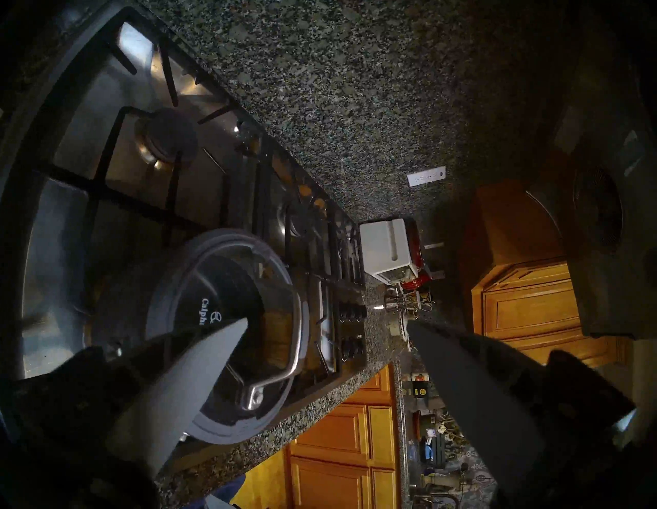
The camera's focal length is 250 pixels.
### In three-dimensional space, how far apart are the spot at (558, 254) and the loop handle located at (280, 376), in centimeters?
90.1

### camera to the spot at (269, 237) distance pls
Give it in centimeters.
40.1

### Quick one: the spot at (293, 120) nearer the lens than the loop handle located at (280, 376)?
No.

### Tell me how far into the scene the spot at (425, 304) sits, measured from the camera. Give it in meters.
1.898

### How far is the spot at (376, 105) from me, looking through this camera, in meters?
0.477

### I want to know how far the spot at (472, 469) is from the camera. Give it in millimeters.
1864

